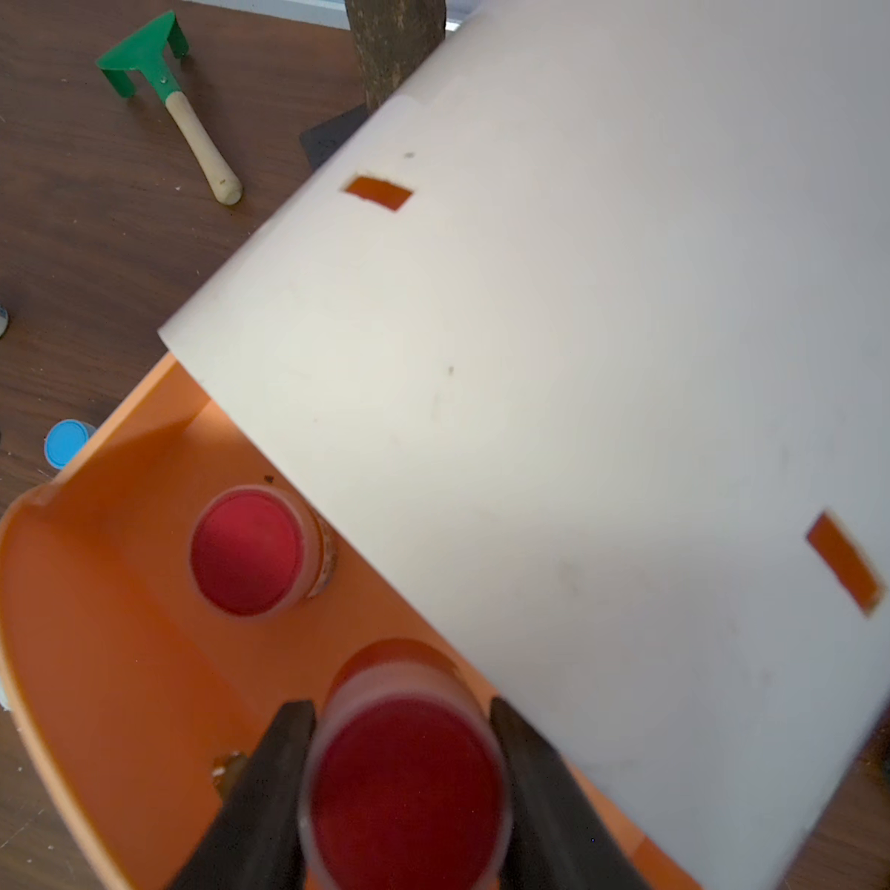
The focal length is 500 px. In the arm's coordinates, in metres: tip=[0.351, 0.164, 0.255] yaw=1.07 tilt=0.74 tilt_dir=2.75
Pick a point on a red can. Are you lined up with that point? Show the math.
Red can: pixel (408, 801)
Going straight down, the gripper lands at: (383, 733)
Offset right in the image ≈ 0.006 m
Offset up in the image ≈ -0.001 m
Image right, in the arm's axes = (cos(yaw), sin(yaw)) = (cos(1.07), sin(1.07)) = (0.480, 0.877)
Image up, in the arm's axes = (-sin(yaw), cos(yaw)) = (-0.877, 0.480)
Move = offset right * image right + offset up * image up = 0.006 * (0.480, 0.877) + (-0.001) * (-0.877, 0.480) = (0.004, 0.005) m
New position = tip + move = (0.351, 0.164) + (0.004, 0.005) = (0.355, 0.169) m
Length of the move = sqrt(0.004^2 + 0.005^2) = 0.006 m
Lined up (within 0.02 m)? 0.006 < 0.02, so yes
